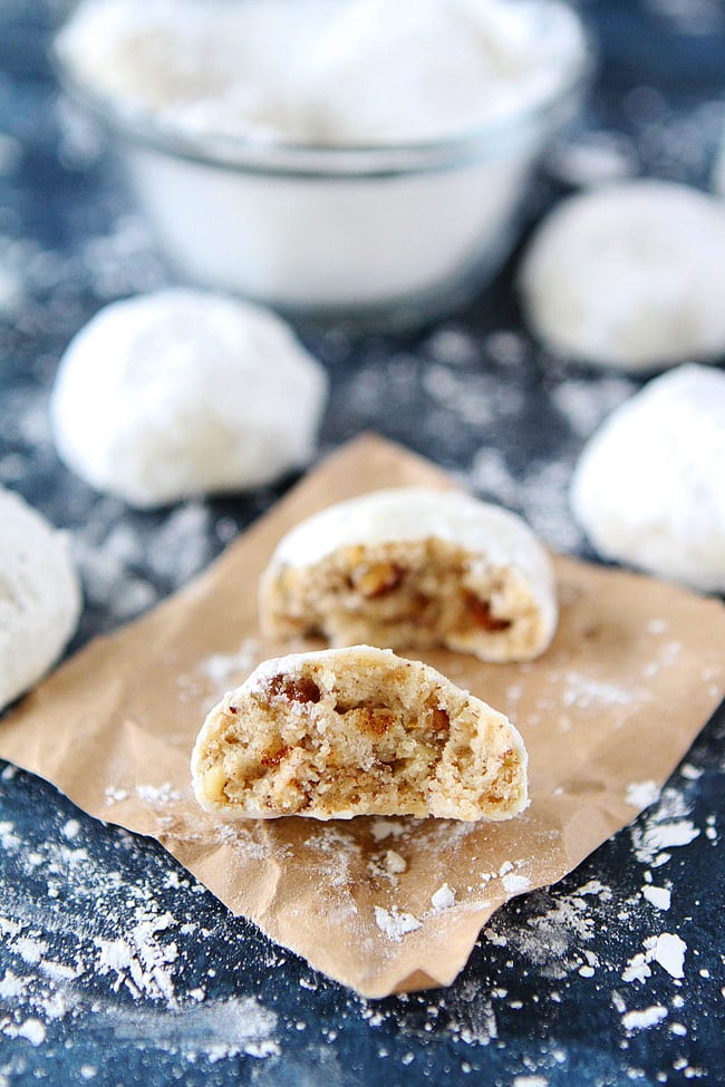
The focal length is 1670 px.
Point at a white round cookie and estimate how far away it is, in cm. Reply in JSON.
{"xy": [184, 397], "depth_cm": 25.8}
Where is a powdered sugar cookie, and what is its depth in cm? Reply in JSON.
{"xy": [356, 743], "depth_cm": 20.9}
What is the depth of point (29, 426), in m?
0.281
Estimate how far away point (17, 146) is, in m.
0.354
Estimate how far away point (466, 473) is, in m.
0.273
